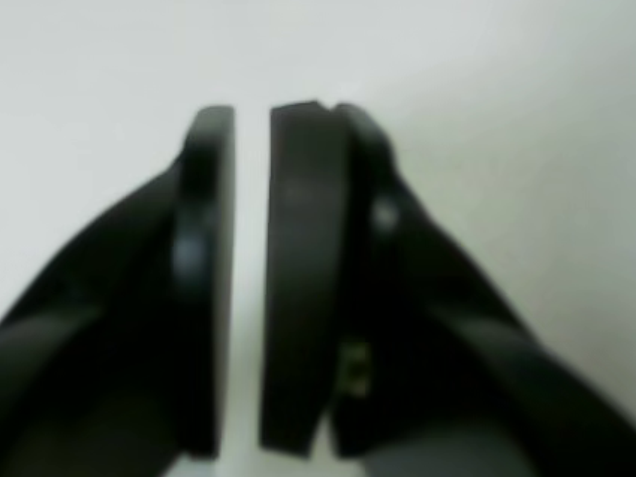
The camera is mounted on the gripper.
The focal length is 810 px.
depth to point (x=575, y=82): 19.2 centimeters
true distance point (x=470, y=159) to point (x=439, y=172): 0.8 centimeters
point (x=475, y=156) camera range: 18.8 centimeters
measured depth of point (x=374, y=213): 9.9 centimeters
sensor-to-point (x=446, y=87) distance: 19.1 centimeters
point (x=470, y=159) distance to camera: 18.8 centimeters
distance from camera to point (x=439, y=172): 18.7 centimeters
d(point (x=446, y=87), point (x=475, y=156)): 1.8 centimeters
